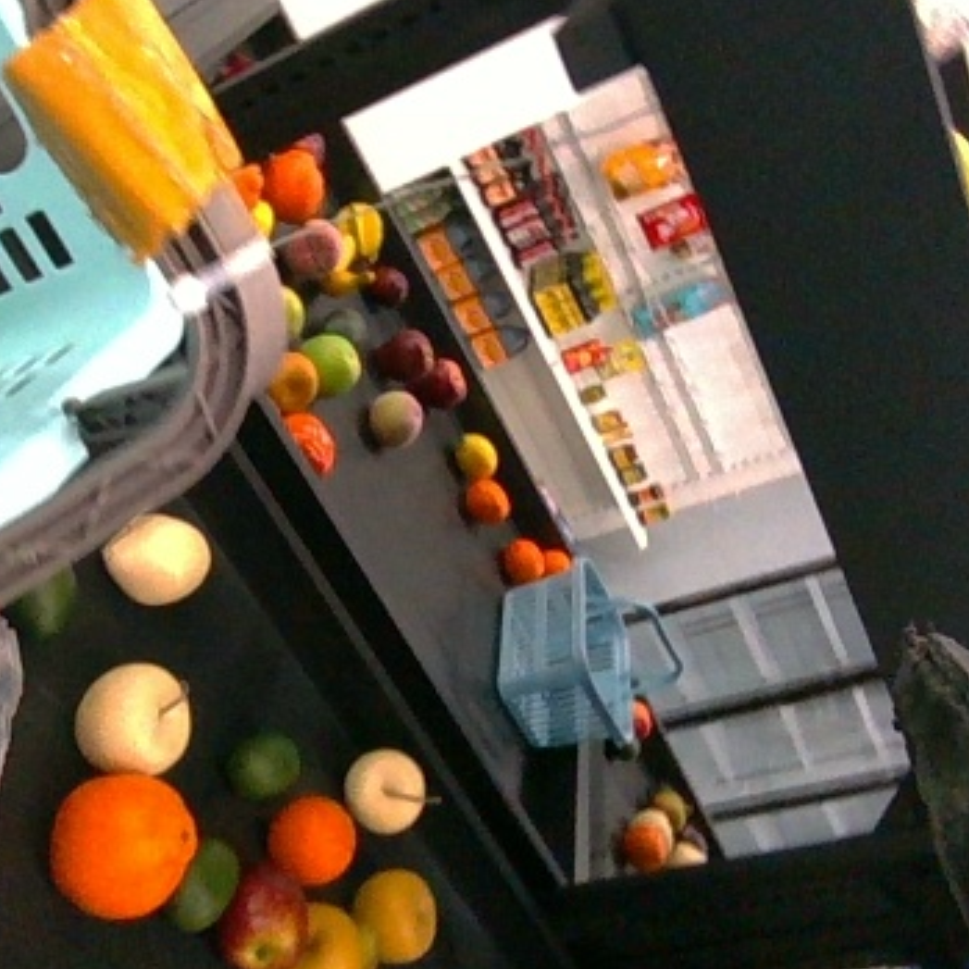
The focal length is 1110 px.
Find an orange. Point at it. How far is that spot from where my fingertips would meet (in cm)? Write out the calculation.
Where the fingertips would meet: pixel (454, 660), depth ~ 10.2 cm
Orange: pixel (126, 831), depth ~ 74.5 cm
Forward = object depth - fingertip depth = 74.5 - 10.2 = 64.3 cm
Right of the fingertips ~ -16.5 cm
Down from the fingertips ~ 25.1 cm
Total distance = sqrt(forward**2 + right**2 + down**2) = sqrt(64.3**2 + (-16.5)**2 + 25.1**2) = 71.0 cm
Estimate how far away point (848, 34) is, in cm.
42.6
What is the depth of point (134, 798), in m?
0.764
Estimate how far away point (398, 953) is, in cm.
105.3
